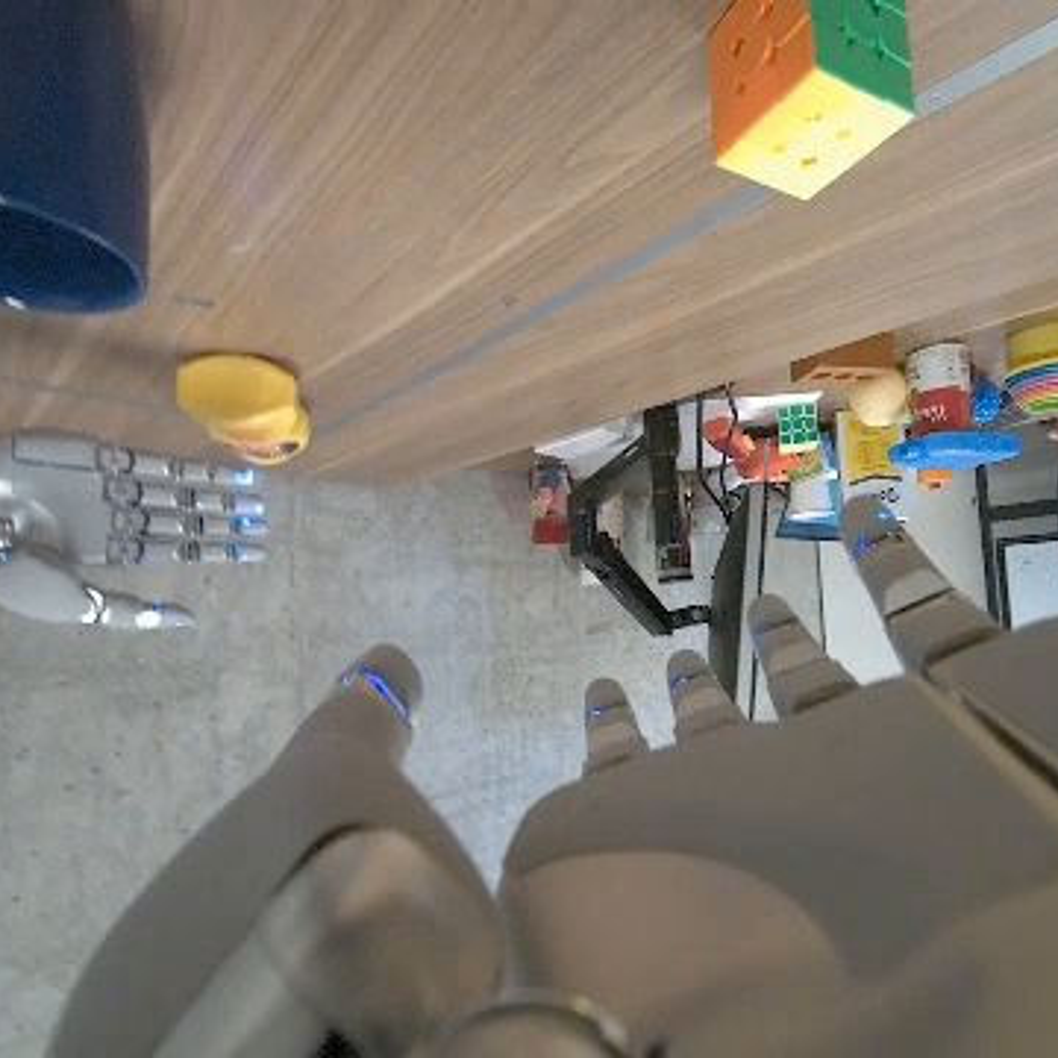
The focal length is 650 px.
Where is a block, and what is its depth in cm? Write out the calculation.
Location: (815, 83)
Endpoints: (712, 99), (912, 99)
Size in the image = 912 − 712 = 200 px
Real size ≈ 7.6 cm
Distance from the camera = focal length × real size ÷ size in the image = 650 × 7.6 ÷ 200 = 24.7 cm
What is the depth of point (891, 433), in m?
0.962
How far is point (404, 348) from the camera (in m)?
0.579
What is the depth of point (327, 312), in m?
0.507
